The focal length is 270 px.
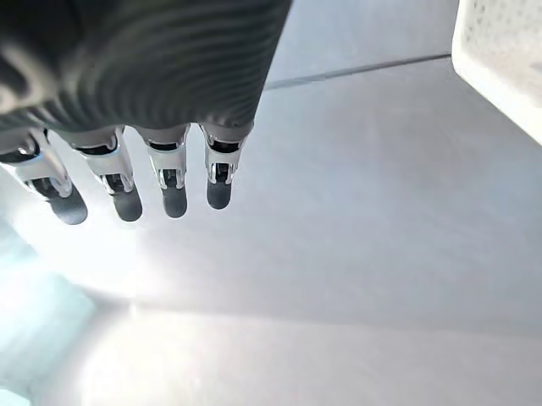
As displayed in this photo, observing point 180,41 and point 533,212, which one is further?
point 533,212

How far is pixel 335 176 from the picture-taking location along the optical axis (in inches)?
21.16

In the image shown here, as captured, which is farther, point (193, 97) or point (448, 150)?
point (448, 150)

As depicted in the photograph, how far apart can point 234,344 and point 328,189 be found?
2.075 ft

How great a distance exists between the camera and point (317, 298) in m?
0.769

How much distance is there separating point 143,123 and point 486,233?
0.662 metres

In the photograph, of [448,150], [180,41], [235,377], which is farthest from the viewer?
[235,377]

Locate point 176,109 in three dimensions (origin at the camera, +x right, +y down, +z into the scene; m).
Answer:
(-0.021, -0.028, 0.069)

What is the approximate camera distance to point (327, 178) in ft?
1.789

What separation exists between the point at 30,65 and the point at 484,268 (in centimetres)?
75.7

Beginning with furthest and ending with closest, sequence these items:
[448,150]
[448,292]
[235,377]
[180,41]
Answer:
[235,377] → [448,292] → [448,150] → [180,41]

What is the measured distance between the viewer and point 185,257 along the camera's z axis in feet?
2.634

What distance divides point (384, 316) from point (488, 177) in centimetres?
45.3

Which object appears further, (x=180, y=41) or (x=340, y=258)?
(x=340, y=258)

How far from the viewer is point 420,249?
0.584 metres

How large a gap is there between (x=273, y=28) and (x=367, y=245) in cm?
63.8

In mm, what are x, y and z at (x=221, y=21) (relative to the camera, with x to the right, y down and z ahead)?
(-6, -33, 45)

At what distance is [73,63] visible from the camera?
1.98 inches

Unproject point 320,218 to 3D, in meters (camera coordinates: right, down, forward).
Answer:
(0.148, 0.003, 0.613)

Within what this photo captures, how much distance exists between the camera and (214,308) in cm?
91.9

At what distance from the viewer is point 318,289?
74.9cm

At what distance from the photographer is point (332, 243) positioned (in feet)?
2.118

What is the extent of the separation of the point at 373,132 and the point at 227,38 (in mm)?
484
